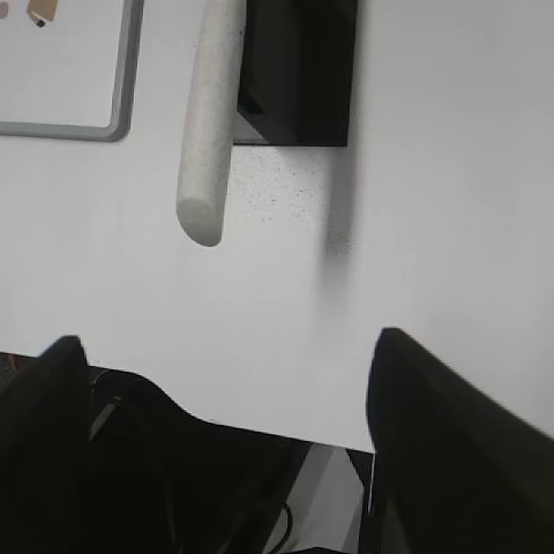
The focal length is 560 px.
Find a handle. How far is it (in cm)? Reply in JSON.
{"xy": [215, 87], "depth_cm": 22.9}
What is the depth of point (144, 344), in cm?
39.2
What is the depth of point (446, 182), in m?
0.34
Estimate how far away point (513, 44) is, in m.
0.33
